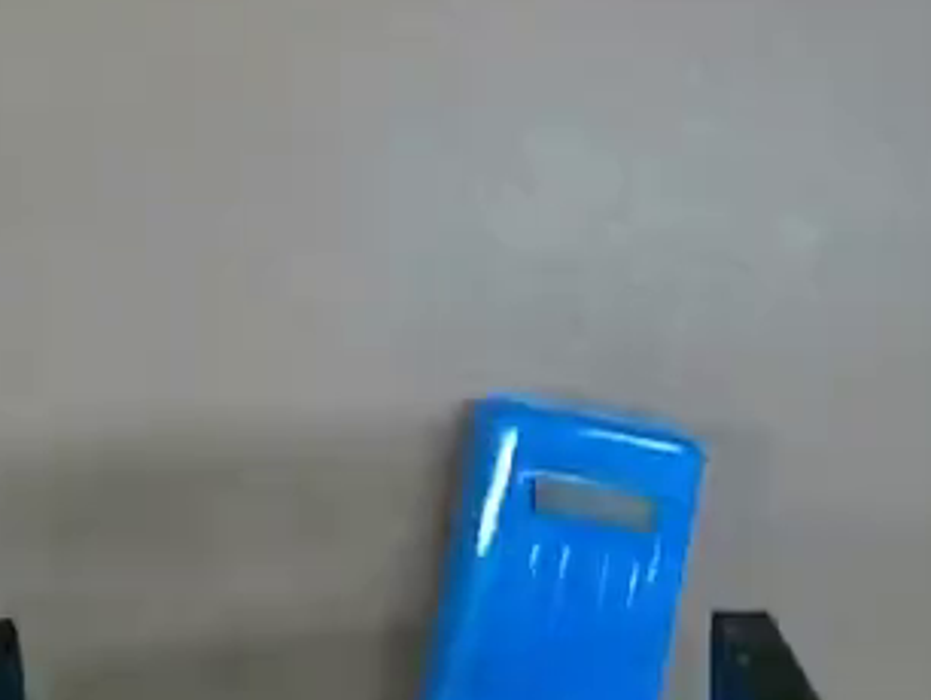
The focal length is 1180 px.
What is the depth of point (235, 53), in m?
0.31
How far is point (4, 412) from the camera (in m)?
0.30
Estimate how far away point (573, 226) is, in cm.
31.1
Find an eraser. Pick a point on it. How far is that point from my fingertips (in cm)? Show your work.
Where the fingertips would meet: pixel (377, 622), depth ≈ 15.6 cm
Eraser: pixel (549, 652), depth ≈ 27.0 cm
Forward = object depth − fingertip depth = 27.0 − 15.6 = 11.4 cm
Right of the fingertips ≈ 3.3 cm
Down from the fingertips ≈ 4.7 cm
Distance = √(forward² + right² + down²) = √(11.4² + 3.3² + 4.7²) = 12.8 cm
